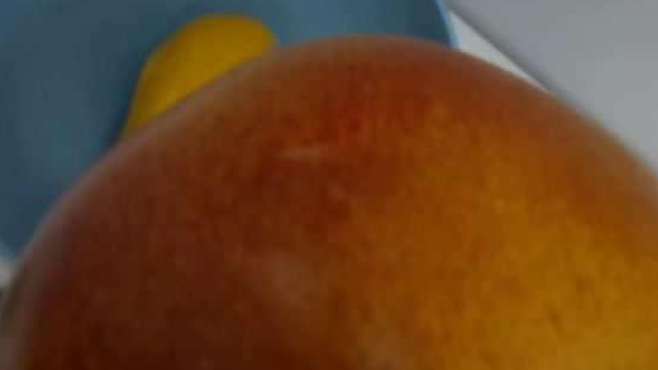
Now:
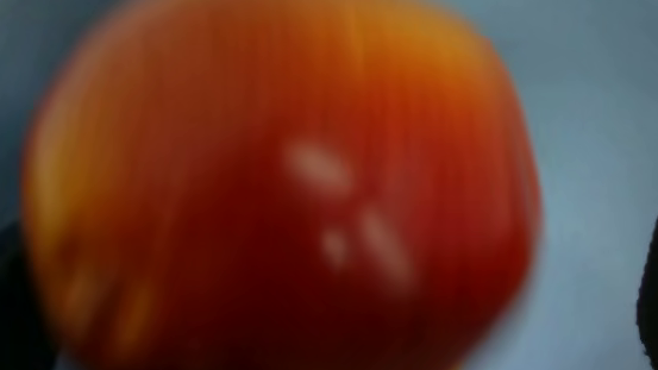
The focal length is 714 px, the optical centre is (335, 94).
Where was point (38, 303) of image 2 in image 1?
on the gripper
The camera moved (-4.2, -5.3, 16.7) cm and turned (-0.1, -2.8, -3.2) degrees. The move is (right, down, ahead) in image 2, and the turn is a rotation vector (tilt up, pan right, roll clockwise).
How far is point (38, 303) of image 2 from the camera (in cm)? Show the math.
In image 1: it moves with the camera, so can't triangulate
Depth: about 11.0 cm
